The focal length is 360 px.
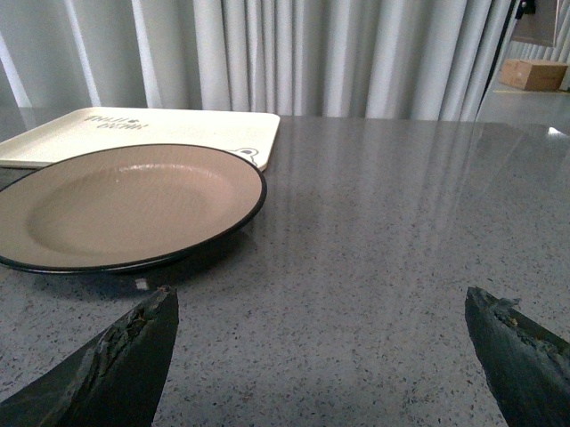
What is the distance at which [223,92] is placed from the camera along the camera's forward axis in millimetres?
700

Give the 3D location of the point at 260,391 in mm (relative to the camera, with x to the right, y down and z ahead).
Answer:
(-14, 98, 198)

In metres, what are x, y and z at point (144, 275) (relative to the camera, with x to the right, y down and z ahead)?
(-0.112, 0.046, 0.281)

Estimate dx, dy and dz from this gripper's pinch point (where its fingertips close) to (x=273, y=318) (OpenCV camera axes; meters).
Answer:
(-0.016, 0.047, 0.146)

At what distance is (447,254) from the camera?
315mm

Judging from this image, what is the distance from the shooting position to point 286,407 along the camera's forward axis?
0.625ft

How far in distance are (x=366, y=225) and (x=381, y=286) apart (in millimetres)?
93

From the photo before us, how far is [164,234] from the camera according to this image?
0.988 ft

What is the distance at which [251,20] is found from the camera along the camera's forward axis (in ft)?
2.048

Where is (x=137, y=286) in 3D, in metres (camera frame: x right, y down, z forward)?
(-0.113, 0.053, 0.270)

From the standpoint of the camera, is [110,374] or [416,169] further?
[416,169]

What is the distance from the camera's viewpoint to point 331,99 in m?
0.713

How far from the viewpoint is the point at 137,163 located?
0.379 m

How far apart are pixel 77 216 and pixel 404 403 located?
29.4 centimetres

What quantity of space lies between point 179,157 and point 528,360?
0.365 meters

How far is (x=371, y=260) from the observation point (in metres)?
0.306

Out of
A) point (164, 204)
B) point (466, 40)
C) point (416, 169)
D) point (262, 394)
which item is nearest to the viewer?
point (262, 394)

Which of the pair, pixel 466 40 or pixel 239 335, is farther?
pixel 466 40

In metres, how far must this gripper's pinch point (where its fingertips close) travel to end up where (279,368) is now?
0.131

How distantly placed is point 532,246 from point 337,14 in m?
0.511

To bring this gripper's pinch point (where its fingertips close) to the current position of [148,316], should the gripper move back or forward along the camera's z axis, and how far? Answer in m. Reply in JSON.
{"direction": "back", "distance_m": 0.018}

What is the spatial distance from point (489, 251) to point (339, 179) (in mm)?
193

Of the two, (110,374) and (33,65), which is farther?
(33,65)

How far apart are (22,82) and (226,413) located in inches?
31.80

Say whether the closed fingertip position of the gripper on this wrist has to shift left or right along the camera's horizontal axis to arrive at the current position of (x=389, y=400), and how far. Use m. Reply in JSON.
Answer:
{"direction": "right", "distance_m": 0.050}

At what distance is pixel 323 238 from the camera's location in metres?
0.334

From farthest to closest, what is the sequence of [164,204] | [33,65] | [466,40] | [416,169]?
[33,65] → [466,40] → [416,169] → [164,204]
